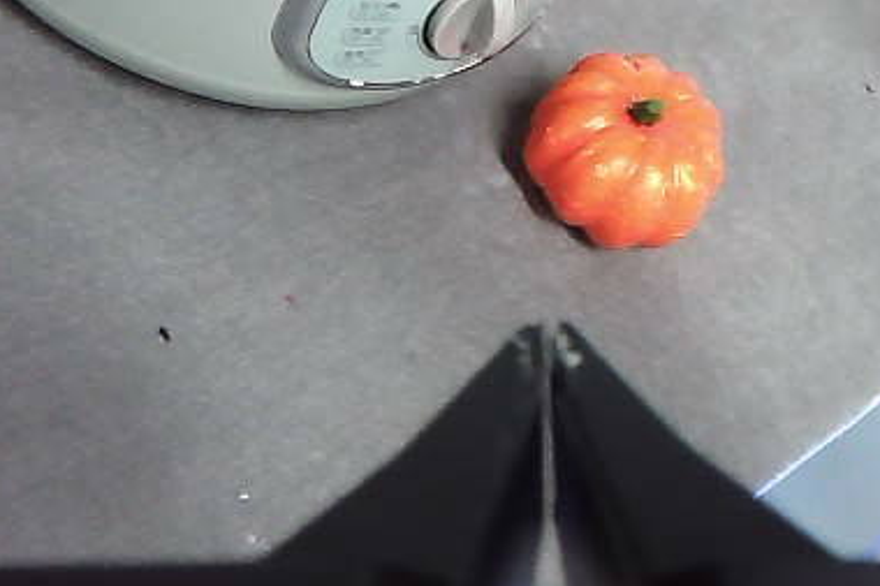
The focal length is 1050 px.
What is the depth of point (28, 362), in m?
0.330
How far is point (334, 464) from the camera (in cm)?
34.9
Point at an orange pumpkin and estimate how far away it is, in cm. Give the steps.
Position in the image: (626, 135)
Edge pixels: (540, 100), (710, 199)
Span in pixels = sqrt((710 - 540)**2 + (199 - 100)**2) = 197 px
True span ~ 8.1 cm
Depth = focal length * true span / span in pixels = 1050 * 8.1 / 197 = 43.2 cm
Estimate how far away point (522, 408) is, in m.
0.106
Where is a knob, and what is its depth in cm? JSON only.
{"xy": [475, 19], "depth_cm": 36.1}
